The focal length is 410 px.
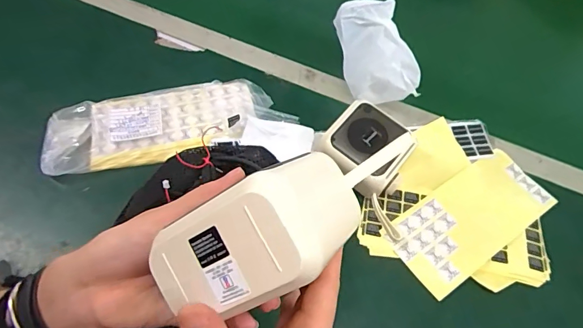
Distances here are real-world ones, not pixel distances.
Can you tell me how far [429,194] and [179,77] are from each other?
14.87 inches

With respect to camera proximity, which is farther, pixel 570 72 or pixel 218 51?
pixel 570 72

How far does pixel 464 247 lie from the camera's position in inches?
17.91

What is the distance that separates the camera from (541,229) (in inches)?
18.71

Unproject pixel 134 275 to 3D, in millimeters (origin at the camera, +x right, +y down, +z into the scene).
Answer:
(-88, 63, 230)

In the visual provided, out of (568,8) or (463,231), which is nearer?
(463,231)

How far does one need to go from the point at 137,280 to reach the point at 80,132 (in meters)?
0.355

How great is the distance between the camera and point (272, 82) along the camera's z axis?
585 mm

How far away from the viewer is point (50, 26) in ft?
2.132

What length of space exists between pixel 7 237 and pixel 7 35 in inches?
14.53

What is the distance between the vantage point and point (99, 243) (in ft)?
0.744

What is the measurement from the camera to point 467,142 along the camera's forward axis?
530mm

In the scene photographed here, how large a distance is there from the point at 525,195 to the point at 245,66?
408 millimetres

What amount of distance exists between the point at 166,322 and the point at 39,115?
0.433 metres

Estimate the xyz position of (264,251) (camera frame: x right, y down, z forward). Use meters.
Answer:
(-0.012, 0.038, 0.174)

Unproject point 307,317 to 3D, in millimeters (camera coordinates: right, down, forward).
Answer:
(8, 81, 215)

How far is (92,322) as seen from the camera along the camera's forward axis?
0.231 meters

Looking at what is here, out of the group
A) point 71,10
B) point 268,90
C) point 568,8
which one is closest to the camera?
point 268,90

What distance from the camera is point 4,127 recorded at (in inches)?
21.24

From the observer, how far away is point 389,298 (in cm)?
43.4

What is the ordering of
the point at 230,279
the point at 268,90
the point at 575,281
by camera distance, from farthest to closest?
1. the point at 268,90
2. the point at 575,281
3. the point at 230,279

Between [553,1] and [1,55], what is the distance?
95.0cm

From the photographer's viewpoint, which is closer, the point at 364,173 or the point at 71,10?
the point at 364,173
